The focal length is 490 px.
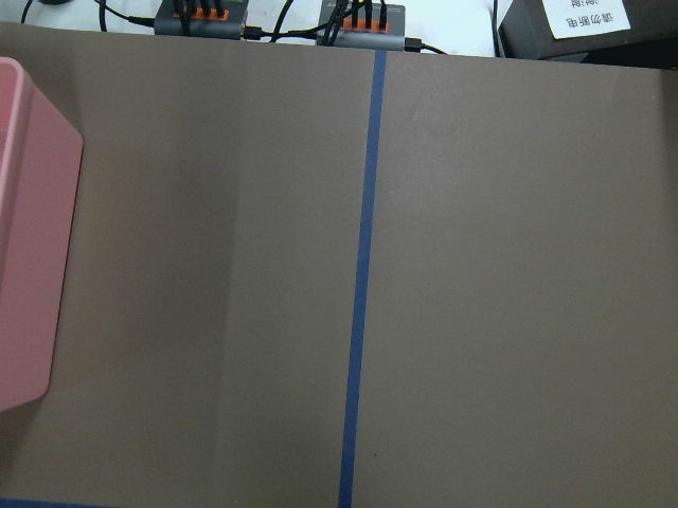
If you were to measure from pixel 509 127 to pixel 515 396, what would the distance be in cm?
22.8

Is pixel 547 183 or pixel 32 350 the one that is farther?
pixel 547 183

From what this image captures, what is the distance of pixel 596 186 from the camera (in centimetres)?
42.0

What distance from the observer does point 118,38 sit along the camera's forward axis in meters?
0.439

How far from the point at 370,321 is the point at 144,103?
0.272 m

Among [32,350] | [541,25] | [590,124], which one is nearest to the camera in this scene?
[32,350]

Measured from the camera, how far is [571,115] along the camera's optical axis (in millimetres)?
431

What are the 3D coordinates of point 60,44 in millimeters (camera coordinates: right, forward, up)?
(-250, 437, 186)

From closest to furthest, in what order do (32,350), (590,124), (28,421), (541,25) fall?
(32,350)
(28,421)
(590,124)
(541,25)

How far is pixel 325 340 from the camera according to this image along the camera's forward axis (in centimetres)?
39.4

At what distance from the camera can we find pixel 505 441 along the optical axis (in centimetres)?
38.2

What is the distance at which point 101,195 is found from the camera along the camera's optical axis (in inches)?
16.26

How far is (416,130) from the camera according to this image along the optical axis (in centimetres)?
42.7

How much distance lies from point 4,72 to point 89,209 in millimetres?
118

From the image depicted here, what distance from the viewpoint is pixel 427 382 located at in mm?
389

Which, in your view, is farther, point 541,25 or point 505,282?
point 541,25

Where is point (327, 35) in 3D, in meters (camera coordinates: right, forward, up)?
(-0.012, 0.481, 0.213)

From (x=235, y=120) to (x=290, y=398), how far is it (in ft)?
0.787

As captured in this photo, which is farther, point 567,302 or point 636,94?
point 636,94

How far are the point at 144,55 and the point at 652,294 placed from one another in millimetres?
482

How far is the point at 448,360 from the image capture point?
393mm

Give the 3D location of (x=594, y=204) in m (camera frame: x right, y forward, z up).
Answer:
(0.217, 0.418, 0.041)

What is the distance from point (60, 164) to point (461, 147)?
32.7 cm
